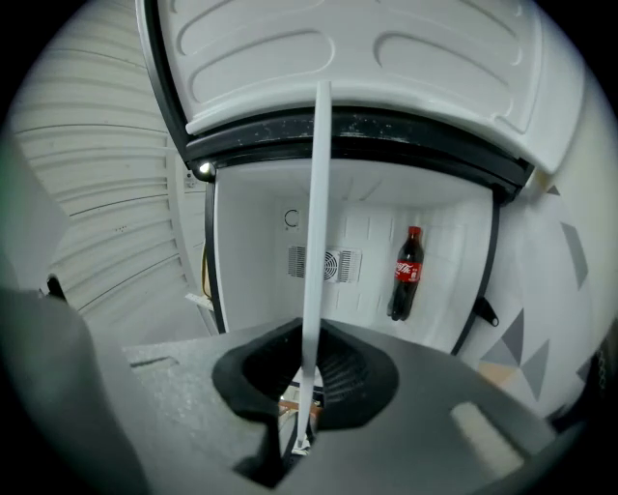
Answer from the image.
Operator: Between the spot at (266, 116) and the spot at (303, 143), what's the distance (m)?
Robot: 0.042
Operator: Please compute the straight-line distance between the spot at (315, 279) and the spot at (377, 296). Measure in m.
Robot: 0.371
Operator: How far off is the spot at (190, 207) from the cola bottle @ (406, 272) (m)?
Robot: 2.277
